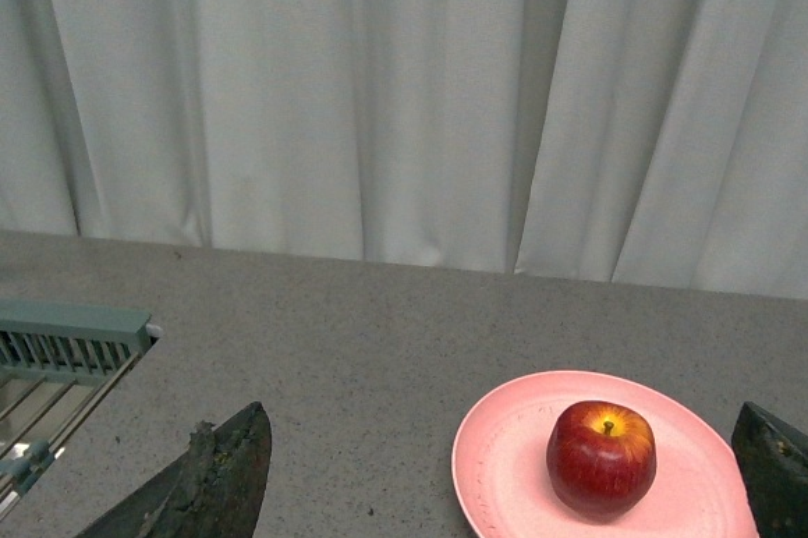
Please work out how wide the apple is. [cm] Return JSON.

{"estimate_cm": 7.3}

Depth comparison between the apple and the grey-green slatted rack: which is farther? Return JSON.

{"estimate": "grey-green slatted rack"}

Judging from the image, how far is the apple at pixel (599, 459) from the grey-green slatted rack at pixel (70, 342), in cm? Return JSON.

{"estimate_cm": 57.7}

